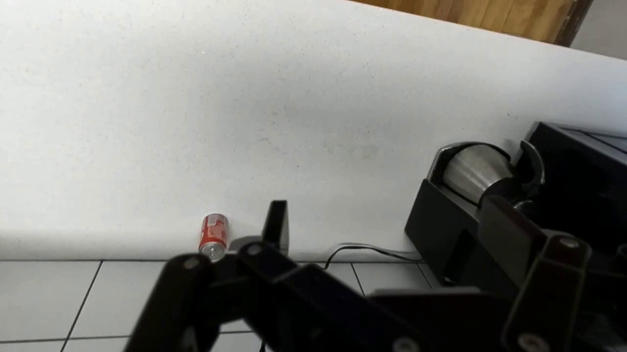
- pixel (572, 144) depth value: 30 inches
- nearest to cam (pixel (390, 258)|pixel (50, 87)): pixel (50, 87)
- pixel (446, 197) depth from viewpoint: 32 inches
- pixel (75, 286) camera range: 29 inches
